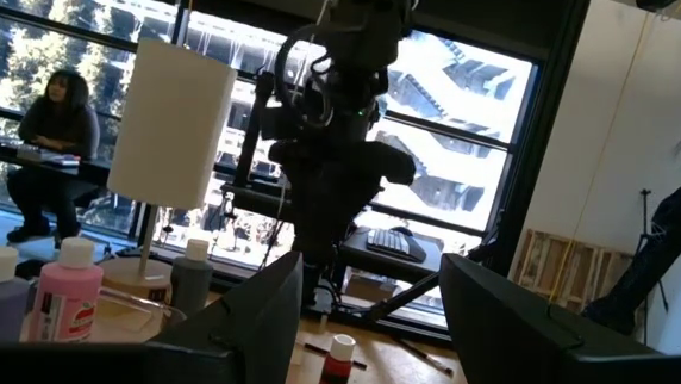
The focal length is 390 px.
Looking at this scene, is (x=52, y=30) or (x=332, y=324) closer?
(x=332, y=324)

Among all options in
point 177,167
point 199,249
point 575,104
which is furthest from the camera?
point 575,104

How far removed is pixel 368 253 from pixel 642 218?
10.411ft

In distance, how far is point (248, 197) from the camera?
122.7cm

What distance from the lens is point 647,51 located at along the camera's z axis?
3118mm

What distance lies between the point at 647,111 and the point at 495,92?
3.815ft

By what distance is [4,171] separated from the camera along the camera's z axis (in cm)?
327.9

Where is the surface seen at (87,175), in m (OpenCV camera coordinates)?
(-1.273, -0.080, 1.906)

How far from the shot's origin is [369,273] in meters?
1.195

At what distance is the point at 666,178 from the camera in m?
3.149

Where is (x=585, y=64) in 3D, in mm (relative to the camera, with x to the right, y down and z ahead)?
(1992, -1031, 3171)

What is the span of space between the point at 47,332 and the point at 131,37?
361.2 centimetres

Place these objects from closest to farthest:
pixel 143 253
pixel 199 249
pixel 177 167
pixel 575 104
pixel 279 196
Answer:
pixel 199 249 < pixel 177 167 < pixel 143 253 < pixel 279 196 < pixel 575 104

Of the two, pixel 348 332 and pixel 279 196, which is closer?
pixel 348 332

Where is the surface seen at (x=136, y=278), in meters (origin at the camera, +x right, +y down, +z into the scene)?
(-0.342, 0.145, 0.633)

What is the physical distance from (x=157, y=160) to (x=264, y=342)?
1.968 feet

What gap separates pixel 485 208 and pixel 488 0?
5.916 feet

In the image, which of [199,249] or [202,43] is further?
[202,43]

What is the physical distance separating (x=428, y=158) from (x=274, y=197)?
8.129 ft

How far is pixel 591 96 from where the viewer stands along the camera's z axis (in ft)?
10.397

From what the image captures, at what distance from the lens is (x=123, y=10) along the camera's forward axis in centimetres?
326.4

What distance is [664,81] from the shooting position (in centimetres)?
310.6

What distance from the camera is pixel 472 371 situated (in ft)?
0.281
